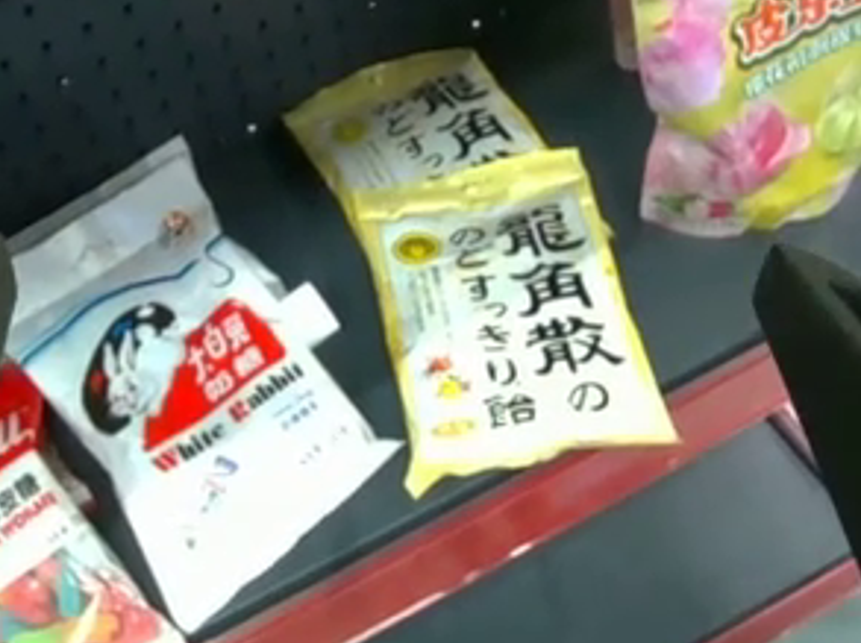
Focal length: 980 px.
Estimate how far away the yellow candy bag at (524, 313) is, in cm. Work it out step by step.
Physical size: about 12.4 cm
Endpoints: (388, 342), (621, 293)
Size in pixels = sqrt((621 - 388)^2 + (342 - 293)^2) = 238 px
Depth = focal length * physical size / size in pixels = 980 * 12.4 / 238 = 51.1 cm
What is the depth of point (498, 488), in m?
0.48
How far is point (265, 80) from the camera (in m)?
0.61
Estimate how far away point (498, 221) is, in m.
0.55
